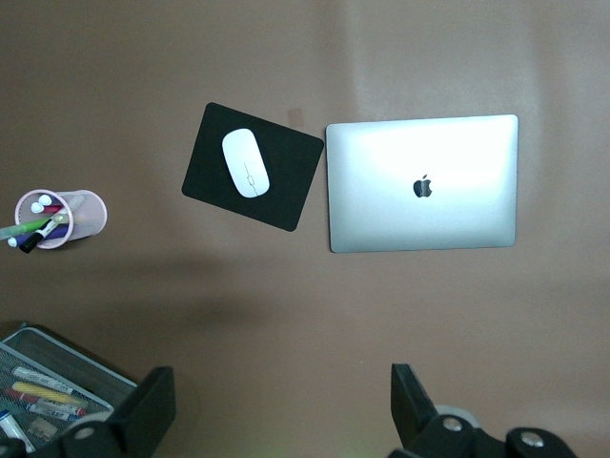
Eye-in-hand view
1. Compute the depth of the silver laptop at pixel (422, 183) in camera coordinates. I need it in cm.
59.9 cm
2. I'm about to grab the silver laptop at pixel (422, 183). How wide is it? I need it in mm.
208 mm
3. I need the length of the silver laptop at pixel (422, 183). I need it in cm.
30.3 cm
